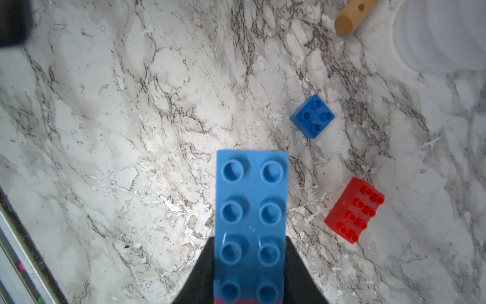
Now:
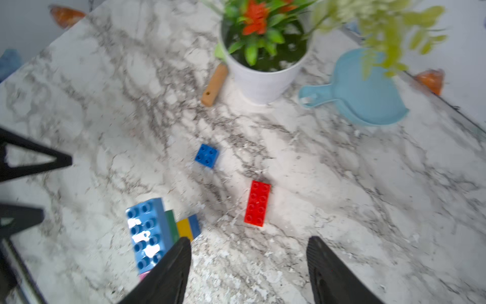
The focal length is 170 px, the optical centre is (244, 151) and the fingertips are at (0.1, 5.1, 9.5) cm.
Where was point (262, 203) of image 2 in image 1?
[368, 217]
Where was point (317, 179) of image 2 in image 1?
[430, 208]
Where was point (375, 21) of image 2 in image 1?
out of view
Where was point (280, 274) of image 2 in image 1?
[340, 293]
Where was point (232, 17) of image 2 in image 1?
out of view
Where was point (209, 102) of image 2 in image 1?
[353, 26]
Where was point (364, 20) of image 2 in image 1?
out of view
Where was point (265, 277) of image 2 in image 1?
[322, 290]
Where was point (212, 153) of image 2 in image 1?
[328, 118]
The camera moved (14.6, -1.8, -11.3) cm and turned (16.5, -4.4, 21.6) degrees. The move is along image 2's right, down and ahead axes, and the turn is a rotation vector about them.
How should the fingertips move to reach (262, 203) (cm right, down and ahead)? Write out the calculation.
Same point in image 1: (368, 217)
Lens distortion: small
Corrected for the turn = (368, 217) rotated by (-16.5, 4.4, -21.6) degrees = (437, 220)
Disparity in x = 437 − 262 = 175 px
Pixels from centre = 437 − 244 = 193 px
Depth = (focal length × move right − pixels from centre × move ahead) ÷ disparity = (170 × 14.6 − 193 × (-11.3)) ÷ 175 = (2482 − (-2180.9)) ÷ 175 = 4662.9 ÷ 175 = 26.6 cm
Right of the camera ≈ 2.9 cm
Down from the camera ≈ 7.6 cm
From the fingertips = (right, down, depth) − fingertips = (2.9, 7.6, 26.6) − (0.1, 5.1, 9.5) = (2.8, 2.5, 17.1) cm
If I closed now, would that point be between the fingertips? no
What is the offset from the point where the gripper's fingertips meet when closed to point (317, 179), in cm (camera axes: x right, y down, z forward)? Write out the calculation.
Same point in image 1: (430, 208)
Lens distortion: small
Corrected for the turn = (430, 208) rotated by (-16.5, 4.4, -21.6) degrees = (500, 182)
Disparity in x = 500 − 317 = 183 px
Pixels from centre = 500 − 244 = 256 px
Depth = (focal length × move right − pixels from centre × move ahead) ÷ disparity = (170 × 14.6 − 256 × (-11.3)) ÷ 183 = (2482 − (-2892.8)) ÷ 183 = 5374.8 ÷ 183 = 29.4 cm
Right of the camera ≈ 12.7 cm
Down from the camera ≈ 4.6 cm
From the fingertips = (right, down, depth) − fingertips = (12.7, 4.6, 29.4) − (0.1, 5.1, 9.5) = (12.6, -0.5, 19.9) cm
If I closed now, would that point be between the fingertips? no
